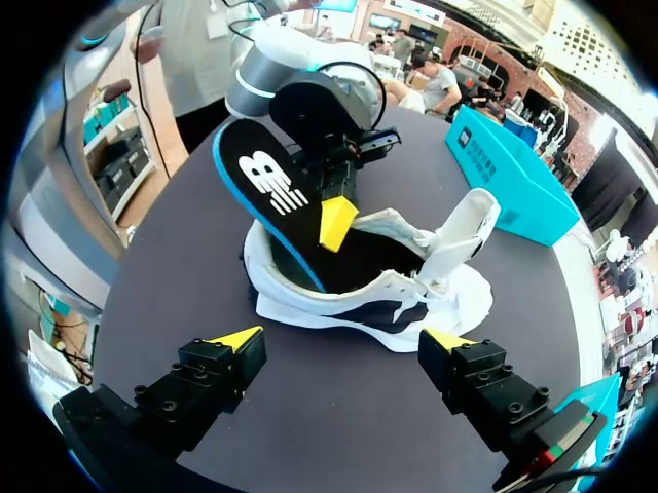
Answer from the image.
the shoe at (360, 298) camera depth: 15.7 cm.
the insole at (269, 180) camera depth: 12.8 cm.
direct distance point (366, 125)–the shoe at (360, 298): 16.9 cm.
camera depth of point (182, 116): 53.6 cm.
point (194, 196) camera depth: 29.4 cm.
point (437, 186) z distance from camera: 40.9 cm.
